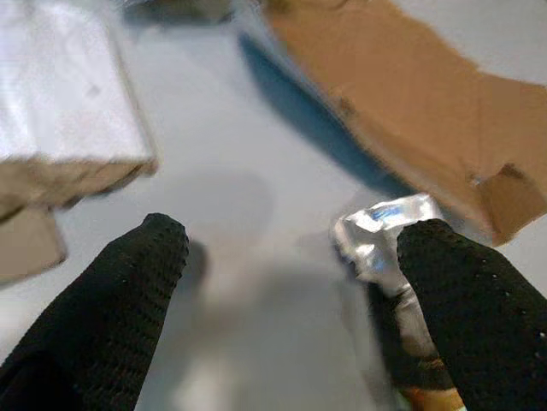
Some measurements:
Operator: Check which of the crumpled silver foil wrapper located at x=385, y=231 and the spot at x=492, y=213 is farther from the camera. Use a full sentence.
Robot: Ranking the crumpled silver foil wrapper located at x=385, y=231 and the spot at x=492, y=213 by depth, the farther comes out as the spot at x=492, y=213.
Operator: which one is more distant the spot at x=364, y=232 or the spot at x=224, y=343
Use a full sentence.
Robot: Comparing the spot at x=364, y=232 with the spot at x=224, y=343, the object at greater depth is the spot at x=364, y=232.
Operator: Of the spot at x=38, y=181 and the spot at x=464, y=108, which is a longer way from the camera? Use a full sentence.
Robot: Of the spot at x=38, y=181 and the spot at x=464, y=108, the one sitting further away is the spot at x=464, y=108.
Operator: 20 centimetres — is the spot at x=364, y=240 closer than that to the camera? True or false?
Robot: True
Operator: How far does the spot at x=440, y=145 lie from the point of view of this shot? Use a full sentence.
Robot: Looking through the camera, the spot at x=440, y=145 is about 18.5 centimetres away.
